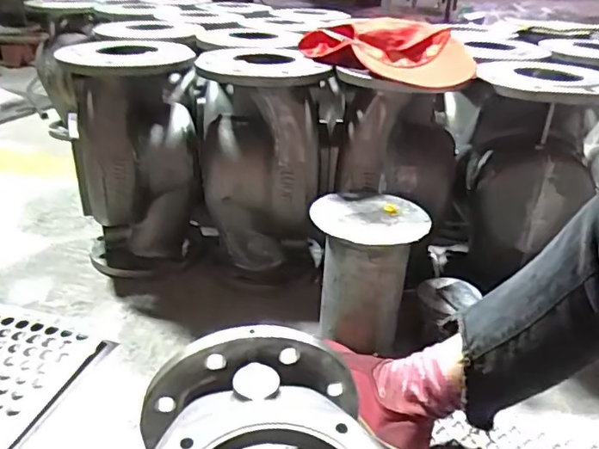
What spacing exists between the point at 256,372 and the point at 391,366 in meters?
0.222

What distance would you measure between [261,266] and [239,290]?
2.42 inches

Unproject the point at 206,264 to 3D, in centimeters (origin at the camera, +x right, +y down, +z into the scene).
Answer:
(-16.0, 6.9, 93.8)

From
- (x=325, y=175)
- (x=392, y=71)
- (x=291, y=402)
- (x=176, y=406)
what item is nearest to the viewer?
(x=291, y=402)

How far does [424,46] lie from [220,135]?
0.340 meters

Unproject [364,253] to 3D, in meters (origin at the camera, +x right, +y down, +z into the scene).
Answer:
(0.082, 0.037, 0.686)

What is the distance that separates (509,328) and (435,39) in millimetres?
462

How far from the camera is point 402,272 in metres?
0.695

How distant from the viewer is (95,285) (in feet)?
2.949

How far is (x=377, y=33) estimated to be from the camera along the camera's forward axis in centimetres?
81.3

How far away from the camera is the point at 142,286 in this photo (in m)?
0.899

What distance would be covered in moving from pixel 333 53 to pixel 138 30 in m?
0.471

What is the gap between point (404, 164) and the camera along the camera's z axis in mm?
804

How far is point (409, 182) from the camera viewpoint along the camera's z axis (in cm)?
83.4

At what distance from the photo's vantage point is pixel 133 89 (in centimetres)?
84.0

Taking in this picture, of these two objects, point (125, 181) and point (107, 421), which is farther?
point (125, 181)

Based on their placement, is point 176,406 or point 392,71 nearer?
point 176,406

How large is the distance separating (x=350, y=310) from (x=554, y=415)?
11.47 inches

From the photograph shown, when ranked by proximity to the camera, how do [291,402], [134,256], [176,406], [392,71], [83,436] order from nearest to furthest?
[291,402]
[176,406]
[83,436]
[392,71]
[134,256]

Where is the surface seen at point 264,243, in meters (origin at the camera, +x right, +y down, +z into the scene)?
(-0.058, 0.032, 0.908)

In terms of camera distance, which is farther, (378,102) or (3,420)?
(378,102)

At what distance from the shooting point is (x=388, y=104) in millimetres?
785

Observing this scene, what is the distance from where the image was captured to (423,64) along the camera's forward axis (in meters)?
0.785
